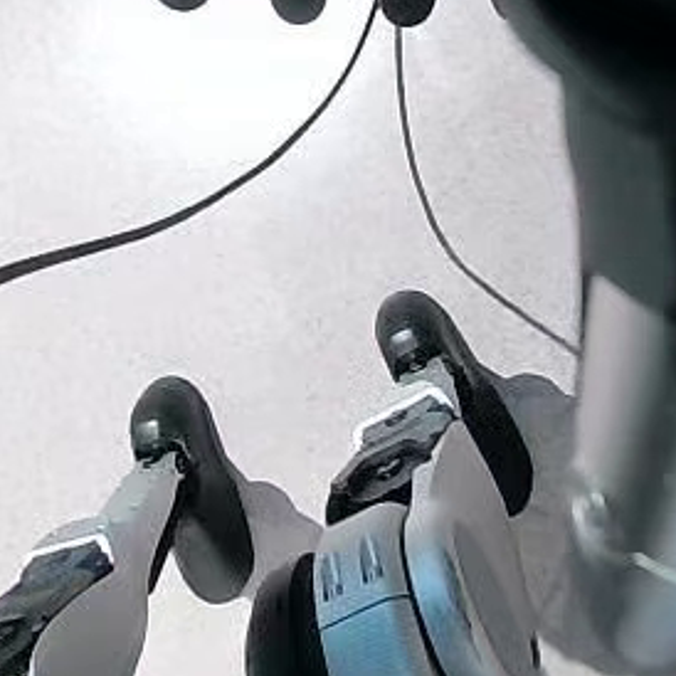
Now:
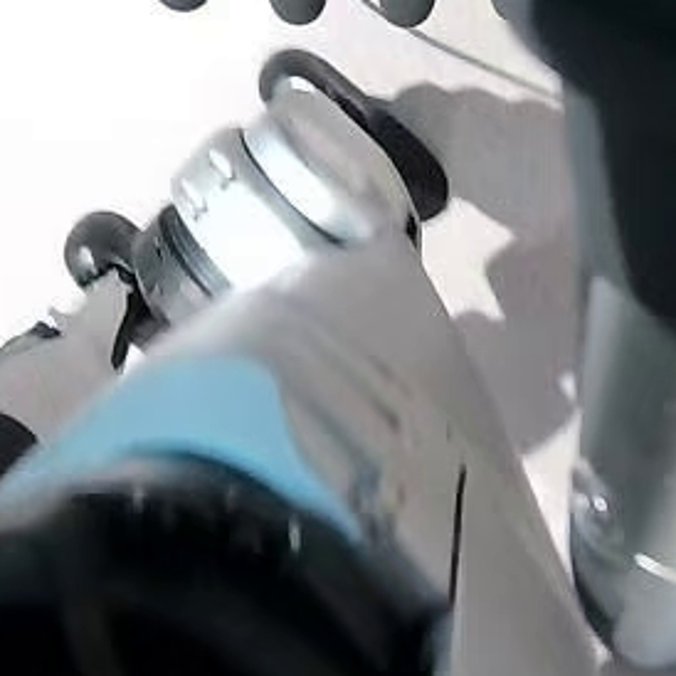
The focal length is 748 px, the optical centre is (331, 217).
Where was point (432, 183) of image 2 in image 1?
[527, 488]
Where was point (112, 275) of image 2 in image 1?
[176, 461]
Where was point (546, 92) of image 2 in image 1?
out of view
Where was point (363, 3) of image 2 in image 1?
[512, 283]
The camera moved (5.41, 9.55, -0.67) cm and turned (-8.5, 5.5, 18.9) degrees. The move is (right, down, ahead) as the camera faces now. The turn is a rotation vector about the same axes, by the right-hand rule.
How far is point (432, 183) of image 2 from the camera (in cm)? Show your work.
In image 1: (527, 488)
Lens distortion: small
With the camera's turn undone = (527, 488) rotated by (8.5, -5.5, -18.9) degrees = (502, 304)
Parallax in y = 304 - 183 = 121 px
Pixels from centre = 304 - 217 = 87 px
Depth = (focal length * move down - pixels from centre * move ahead) / parallax = (748 * 9.55 - 87 * (-0.67)) / 121 = (7143.4 - (-58.29)) / 121 = 7201.69 / 121 = 59.5 cm
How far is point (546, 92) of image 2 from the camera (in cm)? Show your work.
In image 1: out of view, so can't triangulate
Estimated depth ~ 59.5 cm
